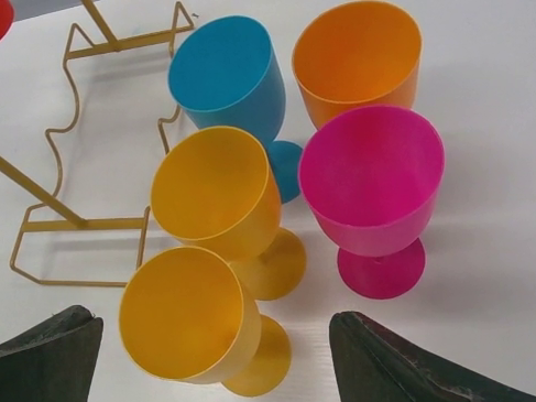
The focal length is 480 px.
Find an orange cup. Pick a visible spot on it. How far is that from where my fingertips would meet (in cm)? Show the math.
Where the fingertips would meet: pixel (212, 320), depth ≈ 14.9 cm
Orange cup: pixel (359, 44), depth ≈ 33.9 cm
Ahead = object depth − fingertip depth = 33.9 − 14.9 = 19.0 cm
Right of the fingertips ≈ 10.2 cm
Down from the fingertips ≈ -17.4 cm
Total distance = √(ahead² + right² + down²) = √(19.0² + 10.2² + (-17.4)²) = 27.7 cm
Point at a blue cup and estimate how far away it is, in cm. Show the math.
Position in the image: (226, 79)
Opposite edges: (173, 59), (284, 88)
Size in the image = √((284 − 173)² + (88 − 59)²) = 115 px
Actual size ≈ 8.9 cm
Depth = focal length × actual size / size in the image = 480 × 8.9 / 115 = 37.1 cm
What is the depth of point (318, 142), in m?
0.301
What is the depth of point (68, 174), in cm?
58.2
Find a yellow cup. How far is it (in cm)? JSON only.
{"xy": [199, 338], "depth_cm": 35.9}
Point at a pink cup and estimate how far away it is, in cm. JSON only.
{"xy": [371, 165], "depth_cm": 33.2}
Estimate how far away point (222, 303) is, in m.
0.357
